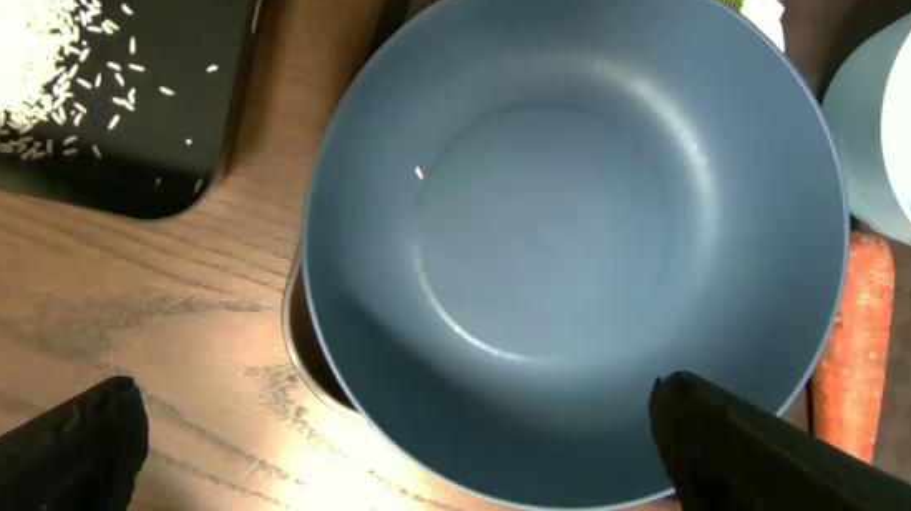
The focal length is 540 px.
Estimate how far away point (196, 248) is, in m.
0.240
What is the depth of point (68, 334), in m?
0.241
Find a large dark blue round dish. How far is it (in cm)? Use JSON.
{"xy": [578, 228], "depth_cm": 24.2}
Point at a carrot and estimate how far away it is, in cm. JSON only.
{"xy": [850, 370], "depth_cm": 23.1}
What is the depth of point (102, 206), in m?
0.214
